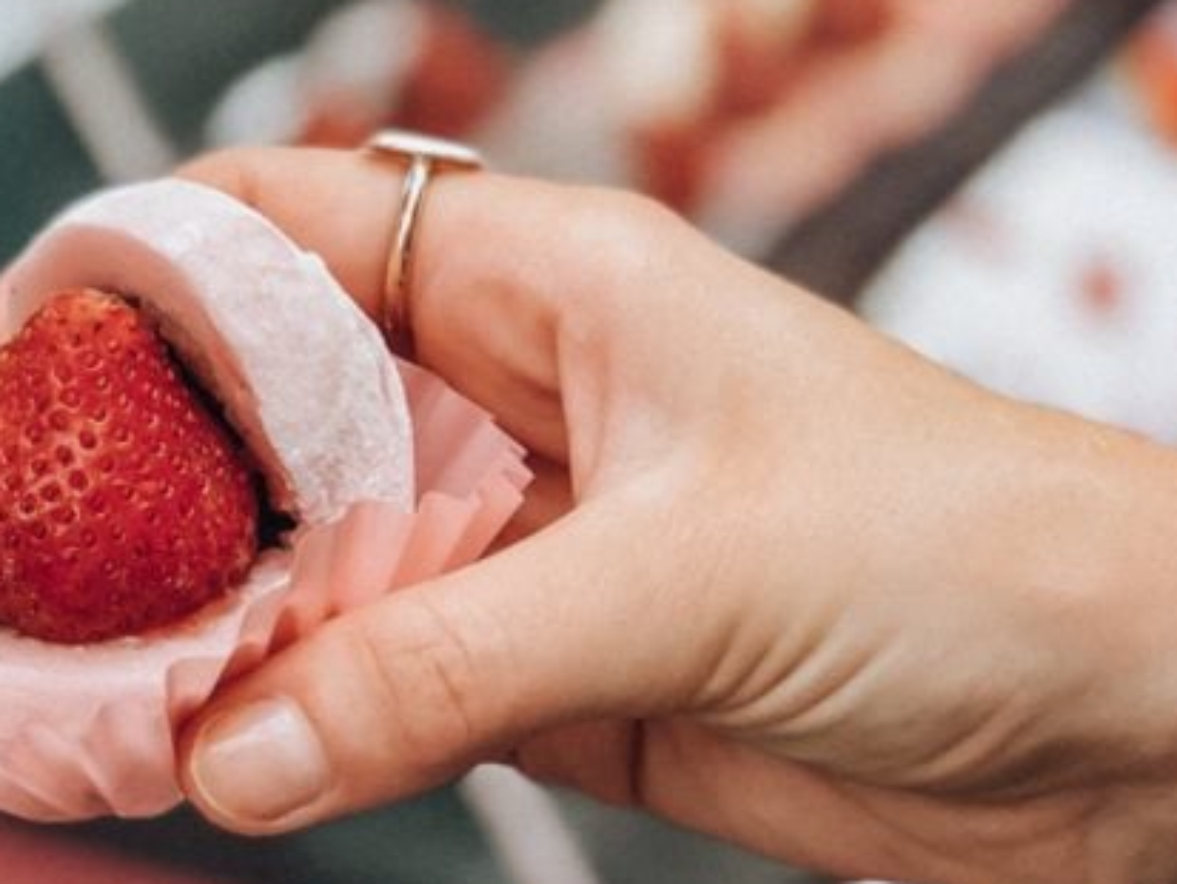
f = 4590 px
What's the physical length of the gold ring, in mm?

about 23 mm

